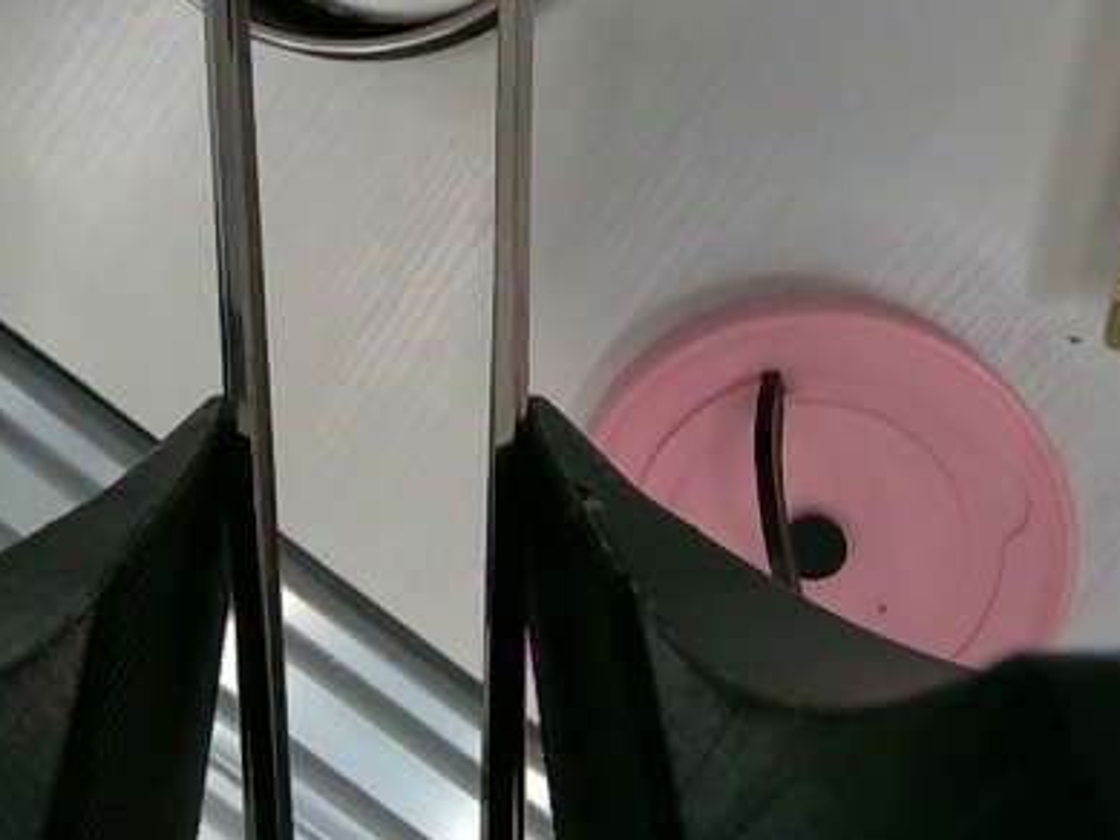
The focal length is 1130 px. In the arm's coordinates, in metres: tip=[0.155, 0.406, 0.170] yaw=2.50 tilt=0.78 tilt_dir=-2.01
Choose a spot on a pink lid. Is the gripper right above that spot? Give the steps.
Pink lid: pixel (911, 450)
Spot straight below the gripper: (495, 270)
Offset right in the image ≈ 0.105 m
Offset up in the image ≈ -0.040 m
Image right, in the arm's axes = (cos(yaw), sin(yaw)) = (cos(2.50), sin(2.50)) = (-0.801, 0.598)
Image up, in the arm's axes = (-sin(yaw), cos(yaw)) = (-0.598, -0.801)
Move = offset right * image right + offset up * image up = 0.105 * (-0.801, 0.598) + (-0.040) * (-0.598, -0.801) = (-0.060, 0.095) m
Target = tip + move = (0.155, 0.406) + (-0.060, 0.095) = (0.095, 0.501) m
Distance to move = sqrt((-0.060)^2 + 0.095^2) = 0.112 m
Lined up (within 0.02 m)? 0.112 >= 0.02, so no
